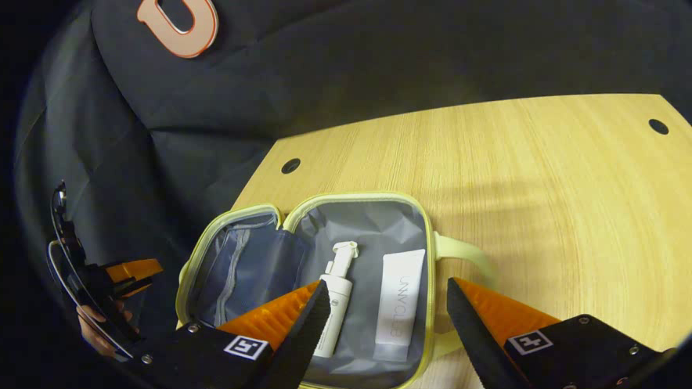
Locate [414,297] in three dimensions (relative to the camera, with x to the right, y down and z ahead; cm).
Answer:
(6.8, 12.5, 24.0)

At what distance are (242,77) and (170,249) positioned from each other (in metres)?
0.90

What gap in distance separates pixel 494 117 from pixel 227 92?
0.61 m

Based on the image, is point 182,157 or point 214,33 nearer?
point 214,33

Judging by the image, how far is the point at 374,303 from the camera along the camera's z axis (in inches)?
10.80

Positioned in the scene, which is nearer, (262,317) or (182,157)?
(262,317)

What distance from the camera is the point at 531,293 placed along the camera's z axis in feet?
0.68

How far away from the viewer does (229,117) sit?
61.0 centimetres

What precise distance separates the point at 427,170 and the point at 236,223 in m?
0.38

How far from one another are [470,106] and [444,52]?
17.5 centimetres

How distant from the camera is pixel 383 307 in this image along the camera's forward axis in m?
0.25

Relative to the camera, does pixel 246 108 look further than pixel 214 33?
Yes

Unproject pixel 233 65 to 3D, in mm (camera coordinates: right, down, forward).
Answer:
(-257, -307, 444)

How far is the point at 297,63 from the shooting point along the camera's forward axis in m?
0.42

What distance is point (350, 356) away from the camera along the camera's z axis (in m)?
0.23

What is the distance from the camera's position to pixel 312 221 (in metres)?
0.39

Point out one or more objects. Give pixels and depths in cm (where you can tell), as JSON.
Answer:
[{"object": "wooden table", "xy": [567, 201], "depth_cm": 24.7}, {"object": "white tube", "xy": [398, 305], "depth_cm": 24.3}, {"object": "small suitcase", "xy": [419, 216], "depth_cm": 29.4}, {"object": "white pump bottle", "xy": [335, 302]}]

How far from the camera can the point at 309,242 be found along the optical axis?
38.2 cm
